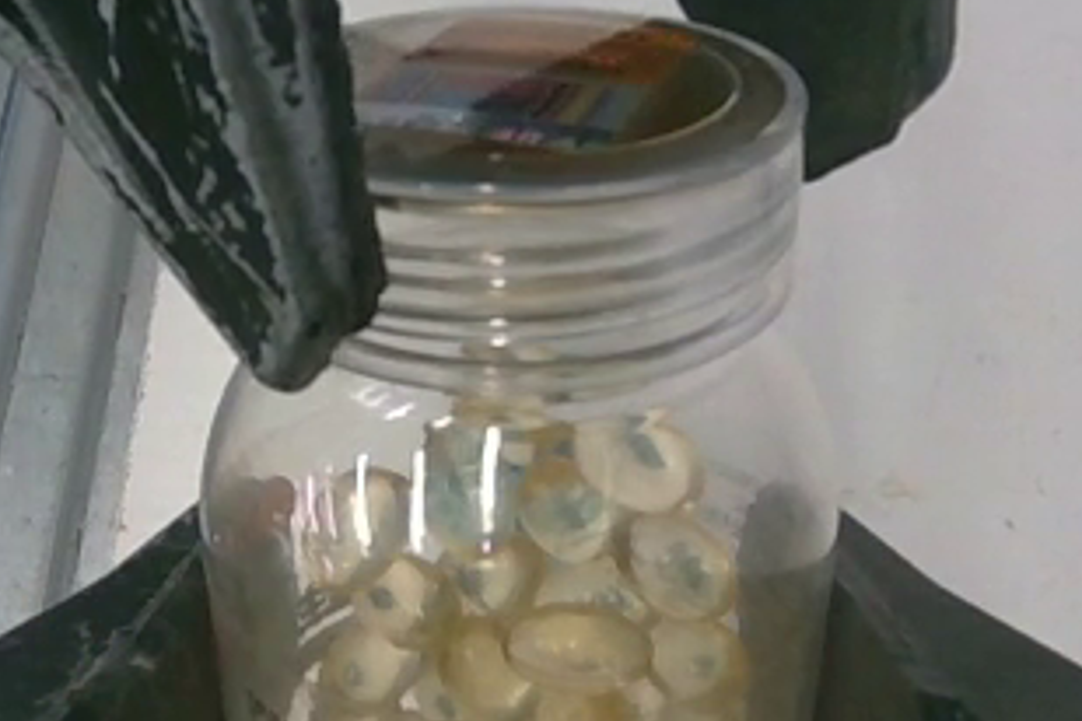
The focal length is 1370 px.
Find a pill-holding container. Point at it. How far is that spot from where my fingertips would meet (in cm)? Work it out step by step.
Where the fingertips would meet: pixel (524, 507), depth ~ 14.9 cm
Pill-holding container: pixel (519, 554), depth ~ 9.2 cm
Forward = object depth - fingertip depth = 9.2 - 14.9 = -5.7 cm
Right of the fingertips ~ 0.0 cm
Down from the fingertips ~ -0.4 cm
Straight-line distance = sqrt(forward**2 + right**2 + down**2) = sqrt((-5.7)**2 + 0.0**2 + (-0.4)**2) = 5.7 cm
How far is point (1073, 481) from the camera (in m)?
0.330
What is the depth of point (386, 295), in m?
0.087
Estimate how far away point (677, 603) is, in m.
0.095
